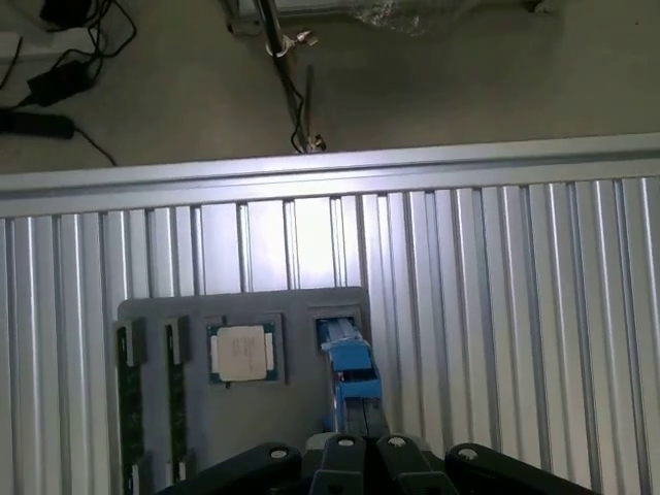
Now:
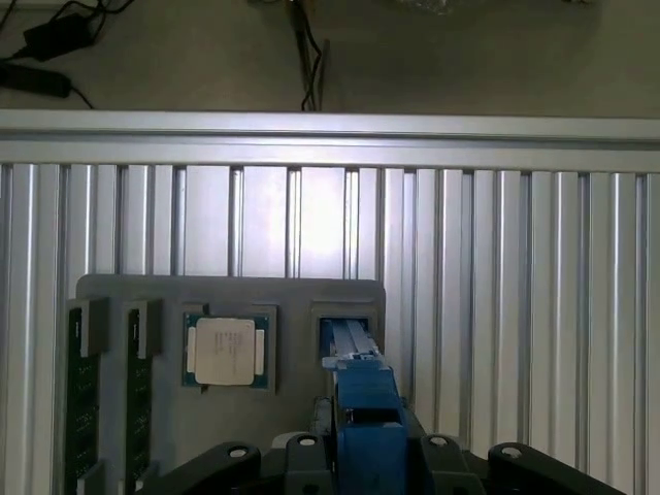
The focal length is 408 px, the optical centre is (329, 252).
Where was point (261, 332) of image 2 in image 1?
[269, 335]
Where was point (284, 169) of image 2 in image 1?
[280, 202]
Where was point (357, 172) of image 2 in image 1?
[340, 199]
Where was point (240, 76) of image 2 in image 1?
[232, 106]
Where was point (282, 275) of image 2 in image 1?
[285, 288]
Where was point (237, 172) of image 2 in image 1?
[242, 207]
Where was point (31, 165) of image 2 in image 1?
[75, 215]
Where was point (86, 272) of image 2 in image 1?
[125, 298]
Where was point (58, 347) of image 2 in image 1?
[105, 361]
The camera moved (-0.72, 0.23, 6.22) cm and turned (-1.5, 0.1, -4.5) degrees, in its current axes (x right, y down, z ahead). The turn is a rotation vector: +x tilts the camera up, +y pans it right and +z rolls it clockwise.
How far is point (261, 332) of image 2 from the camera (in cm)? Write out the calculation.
Same point in image 1: (269, 335)
Lens distortion: small
Without the rotation = (269, 335) rotated by (1.5, -0.1, 4.5) degrees = (263, 319)
Shift in y = 319 - 332 = -13 px
Pixels from centre = 319 - 252 = 67 px
Depth = (focal length * move down - pixels from centre * move ahead) / shift = (408 * 0.23 - 67 * 6.22) / (-13) = (93.84 - 416.74) / (-13) = -322.9 / (-13) = 24.8 cm
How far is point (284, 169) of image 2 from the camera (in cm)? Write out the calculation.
Same point in image 1: (280, 202)
Lens distortion: small
Without the rotation = (280, 202) rotated by (1.5, -0.1, 4.5) degrees = (284, 187)
Shift in y = 187 - 169 = 18 px
Pixels from centre = 187 - 252 = -65 px
Depth = (focal length * move down - pixels from centre * move ahead) / shift = (408 * 0.23 - (-65) * 6.22) / 18 = (93.84 - (-404.3)) / 18 = 498.14 / 18 = 27.7 cm
